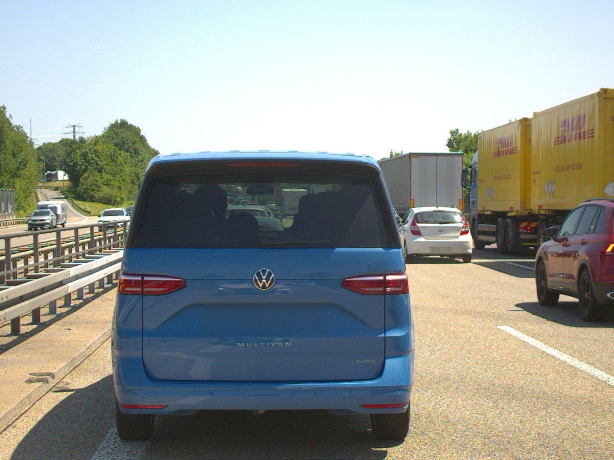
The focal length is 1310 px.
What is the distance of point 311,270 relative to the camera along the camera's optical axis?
7712mm

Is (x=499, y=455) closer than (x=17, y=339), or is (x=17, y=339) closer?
(x=499, y=455)

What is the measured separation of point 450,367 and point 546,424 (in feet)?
10.6

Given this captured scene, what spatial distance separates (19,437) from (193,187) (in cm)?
214

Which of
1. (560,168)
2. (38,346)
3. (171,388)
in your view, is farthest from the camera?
(560,168)

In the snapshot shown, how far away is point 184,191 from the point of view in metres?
7.91

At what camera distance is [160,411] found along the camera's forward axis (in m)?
7.69

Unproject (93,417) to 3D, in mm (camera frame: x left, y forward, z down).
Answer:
(1556, 9539, 1353)

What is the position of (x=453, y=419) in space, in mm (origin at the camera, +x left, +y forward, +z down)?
(-1057, 9521, 1359)

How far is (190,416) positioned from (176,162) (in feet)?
5.01

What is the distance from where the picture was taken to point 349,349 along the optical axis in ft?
25.4

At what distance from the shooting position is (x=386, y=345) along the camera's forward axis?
7.78 meters

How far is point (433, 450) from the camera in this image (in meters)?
8.32

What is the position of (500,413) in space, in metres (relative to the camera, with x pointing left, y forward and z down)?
(-1.45, 9.91, 1.37)

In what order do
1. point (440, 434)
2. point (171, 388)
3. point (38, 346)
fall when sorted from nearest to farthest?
1. point (171, 388)
2. point (440, 434)
3. point (38, 346)

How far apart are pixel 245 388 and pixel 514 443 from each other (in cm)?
197

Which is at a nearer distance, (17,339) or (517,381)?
(517,381)

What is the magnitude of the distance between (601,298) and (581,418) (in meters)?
7.87

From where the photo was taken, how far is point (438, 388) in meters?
11.1

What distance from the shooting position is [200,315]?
25.5 feet

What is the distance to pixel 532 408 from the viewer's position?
1012 cm

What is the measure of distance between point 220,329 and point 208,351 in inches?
6.1

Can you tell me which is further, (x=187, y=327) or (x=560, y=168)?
(x=560, y=168)
